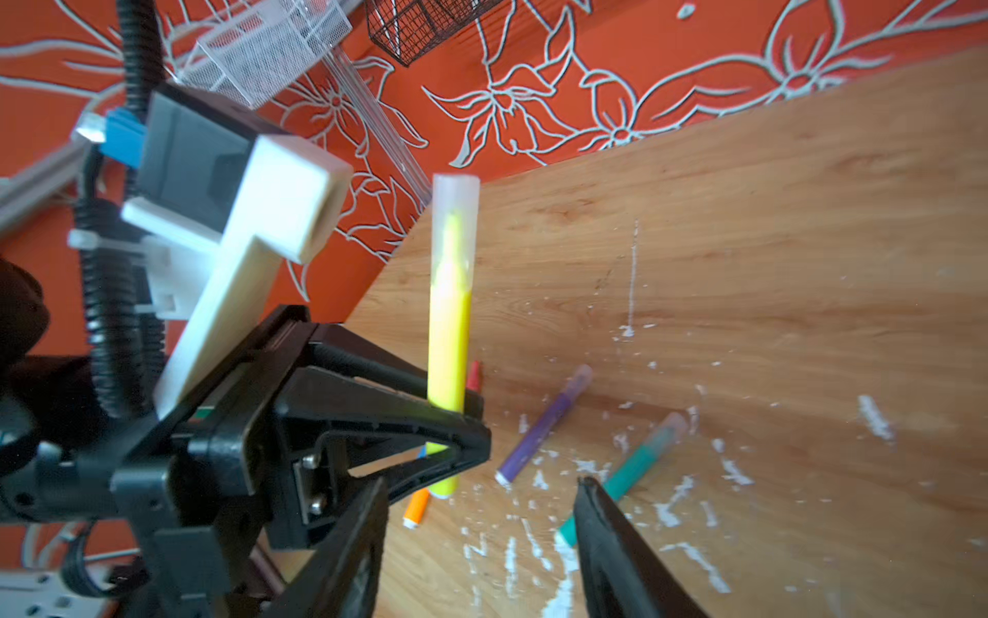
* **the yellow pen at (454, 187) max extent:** 8.2 cm
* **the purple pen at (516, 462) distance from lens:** 32.2 cm
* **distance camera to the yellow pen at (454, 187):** 11.6 cm
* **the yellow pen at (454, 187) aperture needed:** 1.5 cm
